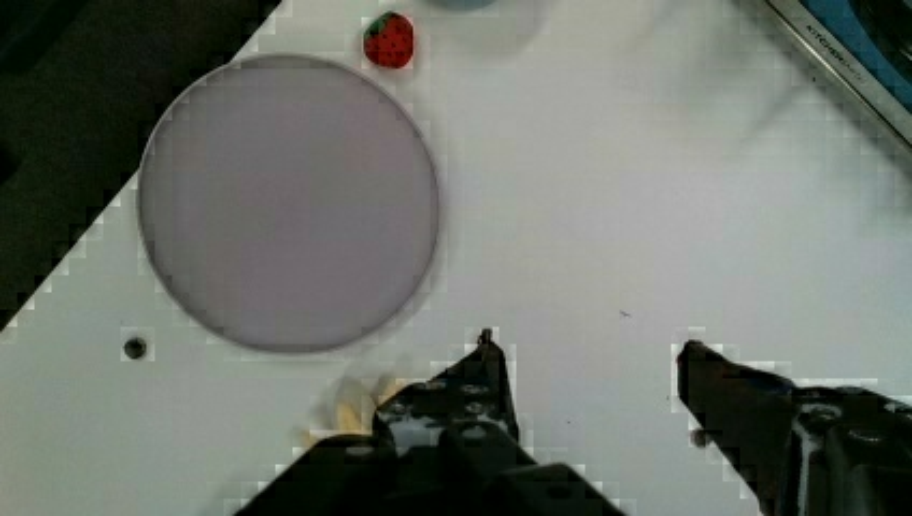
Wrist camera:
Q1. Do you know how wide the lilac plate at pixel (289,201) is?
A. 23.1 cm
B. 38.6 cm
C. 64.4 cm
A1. A

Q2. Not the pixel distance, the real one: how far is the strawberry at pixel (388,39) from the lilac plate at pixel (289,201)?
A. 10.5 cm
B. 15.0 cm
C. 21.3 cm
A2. B

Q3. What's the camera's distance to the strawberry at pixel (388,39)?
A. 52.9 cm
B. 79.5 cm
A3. A

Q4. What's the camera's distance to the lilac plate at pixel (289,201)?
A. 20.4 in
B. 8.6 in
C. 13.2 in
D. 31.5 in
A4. A

